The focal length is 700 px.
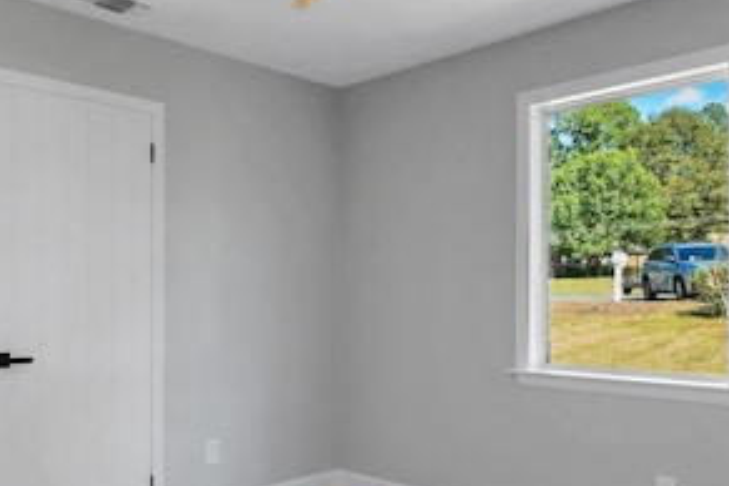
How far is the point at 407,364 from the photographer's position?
165 inches

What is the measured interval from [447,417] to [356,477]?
32.4 inches

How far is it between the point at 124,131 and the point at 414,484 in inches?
101

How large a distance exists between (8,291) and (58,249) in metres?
0.31

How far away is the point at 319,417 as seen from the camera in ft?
14.5

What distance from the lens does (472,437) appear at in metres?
3.81

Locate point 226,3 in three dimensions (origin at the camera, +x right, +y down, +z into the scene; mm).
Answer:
(-655, -1090, 3323)

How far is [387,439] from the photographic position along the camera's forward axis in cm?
422

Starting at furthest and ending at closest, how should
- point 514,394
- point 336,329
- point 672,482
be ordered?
point 336,329 → point 514,394 → point 672,482

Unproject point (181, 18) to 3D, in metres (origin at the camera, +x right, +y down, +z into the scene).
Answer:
(-0.91, -1.08, 3.49)

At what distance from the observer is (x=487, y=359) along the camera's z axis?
381cm

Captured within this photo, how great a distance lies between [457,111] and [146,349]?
2160 millimetres

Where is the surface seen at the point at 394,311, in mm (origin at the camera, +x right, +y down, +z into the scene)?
(169, 442, 4275)

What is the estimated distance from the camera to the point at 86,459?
10.5 feet

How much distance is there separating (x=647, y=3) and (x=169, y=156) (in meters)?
2.41

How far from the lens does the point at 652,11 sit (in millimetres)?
3365

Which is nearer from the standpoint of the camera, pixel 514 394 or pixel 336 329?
pixel 514 394

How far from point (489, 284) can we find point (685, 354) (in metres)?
1.02

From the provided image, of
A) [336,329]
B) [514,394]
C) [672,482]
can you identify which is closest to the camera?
[672,482]

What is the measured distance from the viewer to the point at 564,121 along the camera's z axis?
3.73 m

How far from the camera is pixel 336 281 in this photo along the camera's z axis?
4.61 m

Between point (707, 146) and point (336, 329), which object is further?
point (336, 329)

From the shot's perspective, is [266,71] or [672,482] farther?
[266,71]
